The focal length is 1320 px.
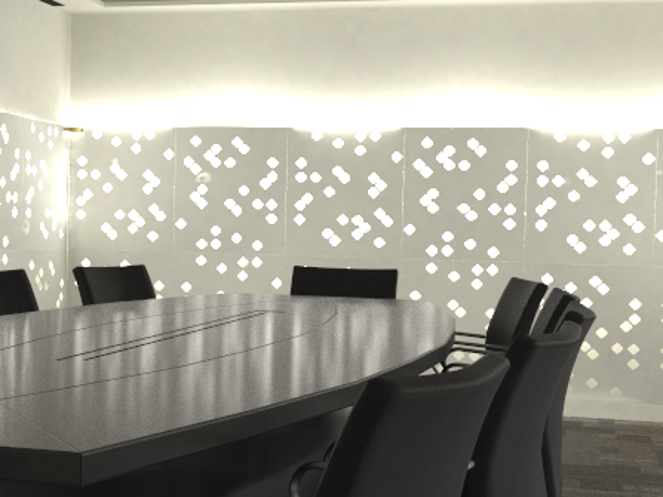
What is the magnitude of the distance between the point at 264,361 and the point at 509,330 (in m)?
2.00

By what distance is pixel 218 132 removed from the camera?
22.2 feet

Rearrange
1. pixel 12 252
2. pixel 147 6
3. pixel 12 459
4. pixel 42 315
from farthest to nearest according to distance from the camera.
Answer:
pixel 147 6 → pixel 12 252 → pixel 42 315 → pixel 12 459

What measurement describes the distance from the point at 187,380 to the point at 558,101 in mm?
4673

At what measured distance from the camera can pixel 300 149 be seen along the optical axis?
670cm

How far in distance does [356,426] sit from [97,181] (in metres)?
5.58

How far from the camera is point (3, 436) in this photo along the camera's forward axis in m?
1.59

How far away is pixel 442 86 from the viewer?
670 centimetres

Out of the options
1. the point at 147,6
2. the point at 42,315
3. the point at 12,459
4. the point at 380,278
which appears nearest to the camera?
the point at 12,459

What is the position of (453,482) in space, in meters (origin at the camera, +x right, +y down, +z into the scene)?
(0.16, 0.31, 1.77)

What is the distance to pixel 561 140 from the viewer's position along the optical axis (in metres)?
6.60

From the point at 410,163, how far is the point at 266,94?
34.3 inches

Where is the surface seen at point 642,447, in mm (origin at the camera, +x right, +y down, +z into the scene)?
(1324, 851, 5754)

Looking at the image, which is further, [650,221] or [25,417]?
[650,221]

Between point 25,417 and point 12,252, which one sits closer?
point 25,417

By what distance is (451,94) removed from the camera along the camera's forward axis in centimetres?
669

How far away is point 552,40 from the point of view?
21.6ft

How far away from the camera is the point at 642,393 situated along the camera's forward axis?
640 centimetres

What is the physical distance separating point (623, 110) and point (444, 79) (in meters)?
0.88

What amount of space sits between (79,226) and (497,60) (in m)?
2.33

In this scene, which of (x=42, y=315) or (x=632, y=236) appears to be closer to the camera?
(x=42, y=315)

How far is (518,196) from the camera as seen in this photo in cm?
650

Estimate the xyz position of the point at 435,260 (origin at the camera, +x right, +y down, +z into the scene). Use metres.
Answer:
(0.51, 0.06, 6.59)
